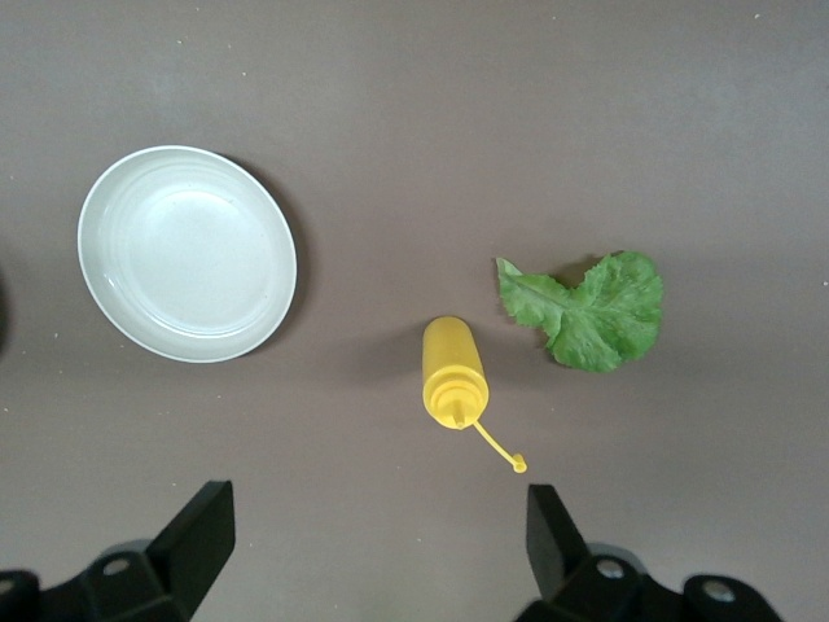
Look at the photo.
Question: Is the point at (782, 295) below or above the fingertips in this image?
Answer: above

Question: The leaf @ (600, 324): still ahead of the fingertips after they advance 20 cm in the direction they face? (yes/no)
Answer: yes

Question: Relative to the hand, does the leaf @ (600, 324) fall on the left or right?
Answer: right

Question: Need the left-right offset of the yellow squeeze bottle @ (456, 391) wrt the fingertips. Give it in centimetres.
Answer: right 3.9 cm

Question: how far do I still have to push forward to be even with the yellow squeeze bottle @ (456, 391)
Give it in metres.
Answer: about 0.183 m

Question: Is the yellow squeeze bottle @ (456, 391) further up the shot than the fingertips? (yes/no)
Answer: yes

